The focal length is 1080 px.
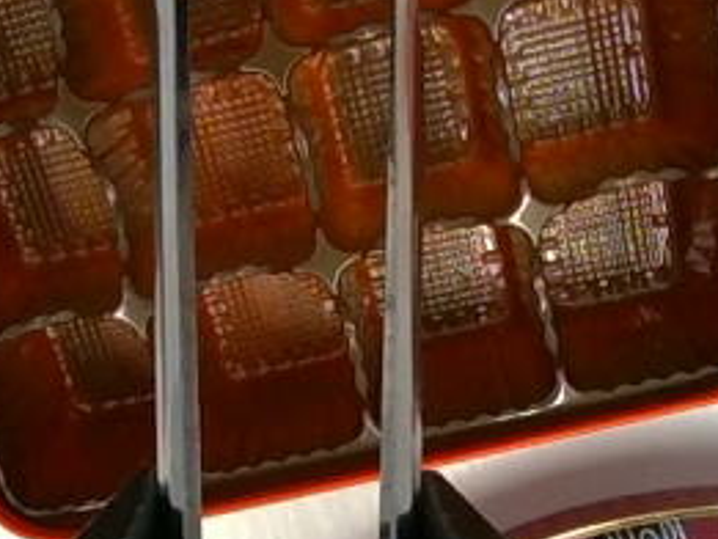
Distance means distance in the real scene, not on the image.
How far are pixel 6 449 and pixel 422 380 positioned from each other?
3.79 inches

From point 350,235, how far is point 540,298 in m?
0.044

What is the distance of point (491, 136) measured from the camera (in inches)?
9.13

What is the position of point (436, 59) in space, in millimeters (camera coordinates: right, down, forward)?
(16, -44, 236)

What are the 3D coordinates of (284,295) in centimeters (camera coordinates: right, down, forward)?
(-1.7, 0.6, 24.0)

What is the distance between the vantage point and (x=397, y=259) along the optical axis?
0.240 metres

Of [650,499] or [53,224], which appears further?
[650,499]

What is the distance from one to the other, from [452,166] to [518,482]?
0.102 metres

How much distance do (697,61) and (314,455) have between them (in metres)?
0.115

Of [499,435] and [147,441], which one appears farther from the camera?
[147,441]

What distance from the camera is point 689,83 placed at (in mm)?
233

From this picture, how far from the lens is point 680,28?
231 millimetres

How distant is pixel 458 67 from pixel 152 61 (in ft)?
0.220

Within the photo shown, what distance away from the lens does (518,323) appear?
0.830ft

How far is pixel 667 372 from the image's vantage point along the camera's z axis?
23.4 centimetres

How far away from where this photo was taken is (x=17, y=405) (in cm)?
24.1

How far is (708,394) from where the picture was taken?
0.228 m

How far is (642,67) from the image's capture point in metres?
0.253

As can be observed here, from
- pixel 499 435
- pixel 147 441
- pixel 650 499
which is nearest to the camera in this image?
pixel 499 435

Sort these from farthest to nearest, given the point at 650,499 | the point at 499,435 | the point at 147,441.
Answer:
the point at 650,499
the point at 147,441
the point at 499,435

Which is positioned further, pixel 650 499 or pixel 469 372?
pixel 650 499

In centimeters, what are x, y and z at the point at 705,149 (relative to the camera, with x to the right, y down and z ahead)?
(7.1, -2.4, 22.7)
